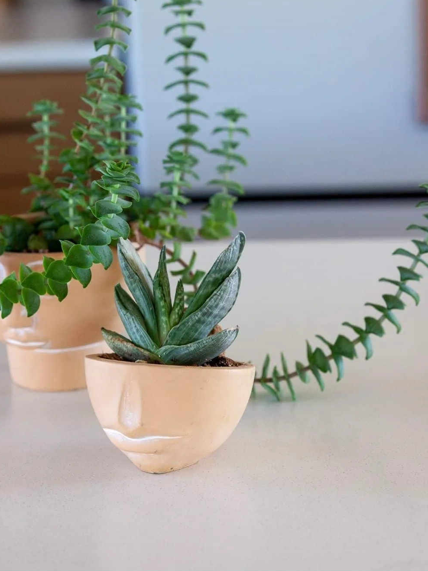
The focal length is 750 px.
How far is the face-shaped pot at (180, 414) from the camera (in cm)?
51.3
